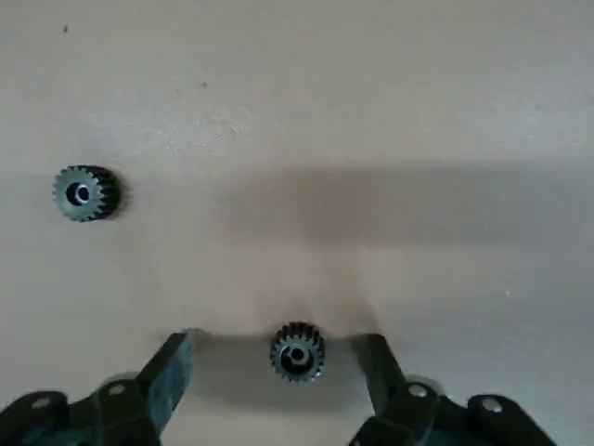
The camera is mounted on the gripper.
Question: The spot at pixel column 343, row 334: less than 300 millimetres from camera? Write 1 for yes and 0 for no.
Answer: 1

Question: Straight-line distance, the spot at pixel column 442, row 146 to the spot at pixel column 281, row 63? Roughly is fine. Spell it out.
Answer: Sixty-eight millimetres.

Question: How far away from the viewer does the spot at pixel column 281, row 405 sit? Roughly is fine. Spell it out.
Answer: One hundred fifty-five millimetres.

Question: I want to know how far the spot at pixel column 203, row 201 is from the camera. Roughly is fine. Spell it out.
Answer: One hundred forty-three millimetres.

